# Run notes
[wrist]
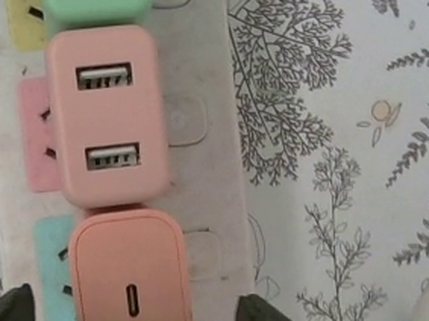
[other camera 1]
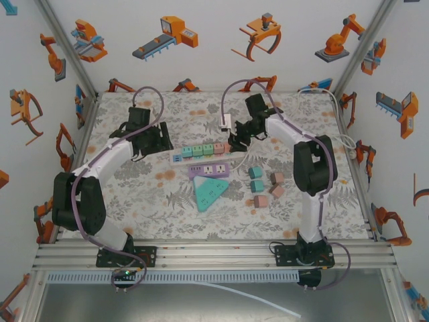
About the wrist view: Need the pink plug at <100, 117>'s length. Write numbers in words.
Four centimetres.
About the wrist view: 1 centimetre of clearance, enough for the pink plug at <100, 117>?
No.
